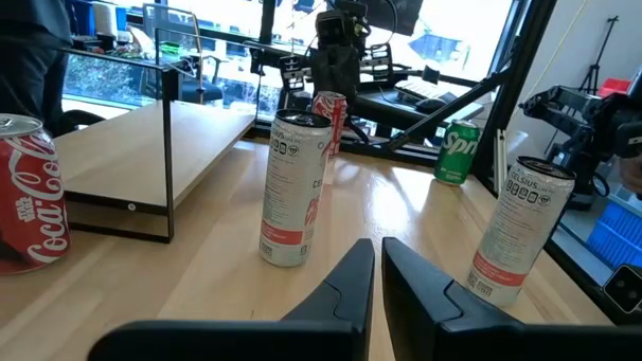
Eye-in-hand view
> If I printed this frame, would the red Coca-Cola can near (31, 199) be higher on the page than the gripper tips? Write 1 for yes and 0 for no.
1
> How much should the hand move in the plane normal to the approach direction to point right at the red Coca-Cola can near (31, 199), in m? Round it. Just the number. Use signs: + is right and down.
-0.26, 0.04
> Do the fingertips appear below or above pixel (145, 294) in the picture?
above
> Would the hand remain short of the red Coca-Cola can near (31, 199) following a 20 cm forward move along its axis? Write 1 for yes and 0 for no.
0
